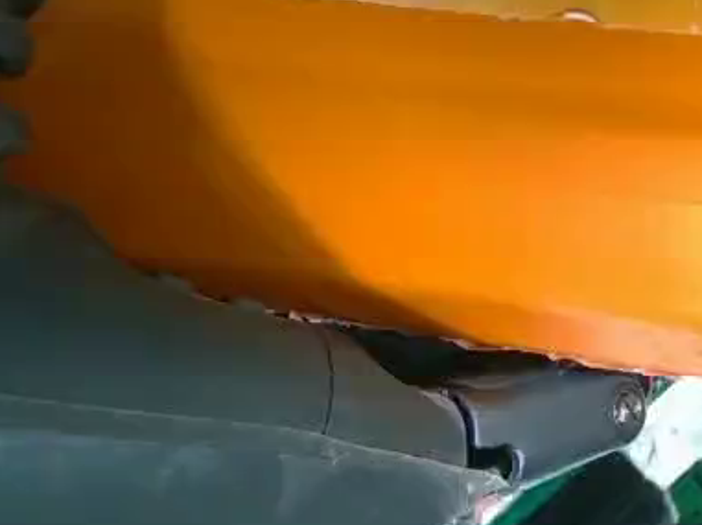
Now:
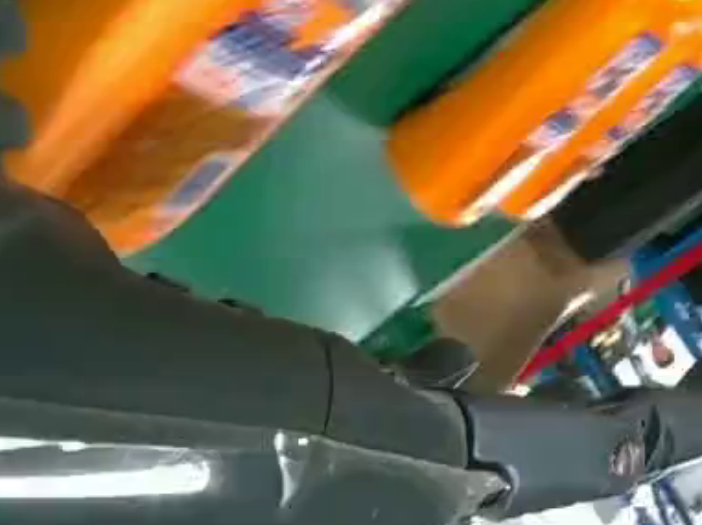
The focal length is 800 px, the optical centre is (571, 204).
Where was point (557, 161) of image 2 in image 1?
out of view
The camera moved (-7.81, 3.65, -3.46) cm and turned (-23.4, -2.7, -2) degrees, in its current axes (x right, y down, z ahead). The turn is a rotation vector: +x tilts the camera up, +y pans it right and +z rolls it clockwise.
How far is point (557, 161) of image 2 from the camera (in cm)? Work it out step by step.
In image 1: out of view, so can't triangulate
Depth by eye: about 56.5 cm
